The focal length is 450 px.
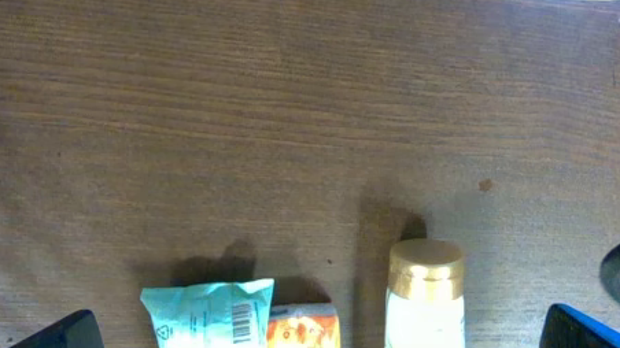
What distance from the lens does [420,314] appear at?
25.0 cm

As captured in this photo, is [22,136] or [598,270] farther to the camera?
[598,270]

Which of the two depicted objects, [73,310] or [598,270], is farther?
[598,270]

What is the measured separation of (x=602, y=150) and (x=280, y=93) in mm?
241

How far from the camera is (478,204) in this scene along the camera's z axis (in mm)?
316

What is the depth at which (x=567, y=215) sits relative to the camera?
32.6 cm

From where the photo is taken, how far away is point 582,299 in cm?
33.8

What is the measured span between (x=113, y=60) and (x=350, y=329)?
240 mm

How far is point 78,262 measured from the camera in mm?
292

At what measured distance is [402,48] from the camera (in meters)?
0.293

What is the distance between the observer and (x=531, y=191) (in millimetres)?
319

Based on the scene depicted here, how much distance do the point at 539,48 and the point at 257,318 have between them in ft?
0.866

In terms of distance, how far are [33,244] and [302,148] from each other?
0.182 metres

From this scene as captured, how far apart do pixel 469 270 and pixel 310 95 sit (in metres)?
0.173

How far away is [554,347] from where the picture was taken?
89mm

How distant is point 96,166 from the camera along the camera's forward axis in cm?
28.4

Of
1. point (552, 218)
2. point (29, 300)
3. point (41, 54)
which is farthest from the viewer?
point (552, 218)

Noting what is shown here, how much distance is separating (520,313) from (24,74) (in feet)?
1.239

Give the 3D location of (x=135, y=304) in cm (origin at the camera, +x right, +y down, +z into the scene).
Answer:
(-11.7, 8.7, 30.1)

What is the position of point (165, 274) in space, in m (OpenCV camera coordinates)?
(-0.096, 0.067, 0.300)

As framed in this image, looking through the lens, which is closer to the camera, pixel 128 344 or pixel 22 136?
pixel 22 136

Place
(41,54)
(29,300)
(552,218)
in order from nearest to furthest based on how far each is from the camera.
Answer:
(41,54), (29,300), (552,218)

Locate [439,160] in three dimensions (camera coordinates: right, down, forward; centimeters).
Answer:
(9.1, -0.9, 30.8)
